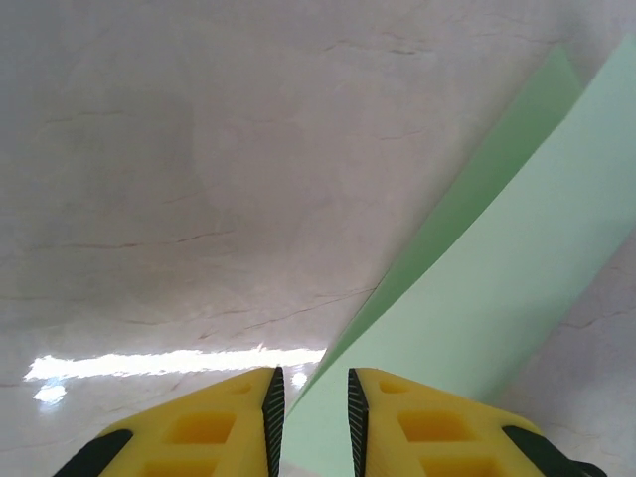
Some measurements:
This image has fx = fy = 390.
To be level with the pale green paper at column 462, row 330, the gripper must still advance 65 mm.
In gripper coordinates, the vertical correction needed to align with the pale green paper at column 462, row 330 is 36 mm down.
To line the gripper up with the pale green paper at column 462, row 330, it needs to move 64 mm right.
